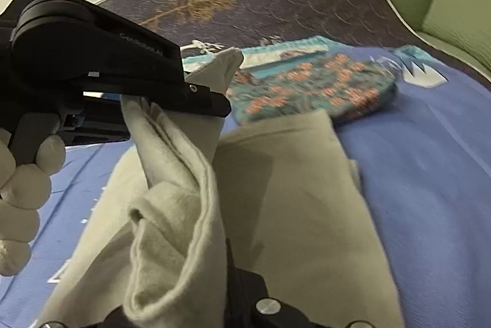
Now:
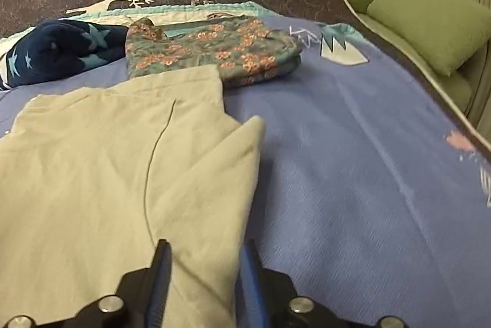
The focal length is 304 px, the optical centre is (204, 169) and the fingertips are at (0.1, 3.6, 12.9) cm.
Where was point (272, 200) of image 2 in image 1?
[410, 226]
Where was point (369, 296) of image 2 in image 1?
out of view
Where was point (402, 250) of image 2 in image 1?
out of view
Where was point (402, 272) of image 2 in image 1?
out of view
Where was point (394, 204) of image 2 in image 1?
out of view
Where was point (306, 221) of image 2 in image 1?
[450, 240]
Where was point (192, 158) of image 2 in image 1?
[332, 198]
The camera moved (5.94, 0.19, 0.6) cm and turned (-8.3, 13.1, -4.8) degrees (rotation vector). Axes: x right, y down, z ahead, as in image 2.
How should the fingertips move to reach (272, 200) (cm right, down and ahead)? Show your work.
In image 1: (410, 226)
Lens distortion: too large to triangulate
Estimated depth ~ 21.1 cm
Right of the camera = (x - centre x) * depth / focal length = (272 - 204) * 21.1 / 304 = 4.7 cm
Down from the camera = (y - centre y) * depth / focal length = (200 - 169) * 21.1 / 304 = 2.2 cm
Offset = (right, down, depth) - fingertips = (4.7, 2.2, 21.1) - (0.1, 3.6, 12.9) = (4.6, -1.4, 8.2) cm
Would the fingertips close on that exact spot? no
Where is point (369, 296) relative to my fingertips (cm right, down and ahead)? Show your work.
In image 1: out of view, so can't triangulate
Estimated depth ~ 15.2 cm
Right of the camera ~ 9.9 cm
Down from the camera ~ 7.6 cm
Offset = (right, down, depth) - fingertips = (9.9, 7.6, 15.2) - (0.1, 3.6, 12.9) = (9.8, 4.0, 2.3) cm
Would the fingertips close on that exact spot? no
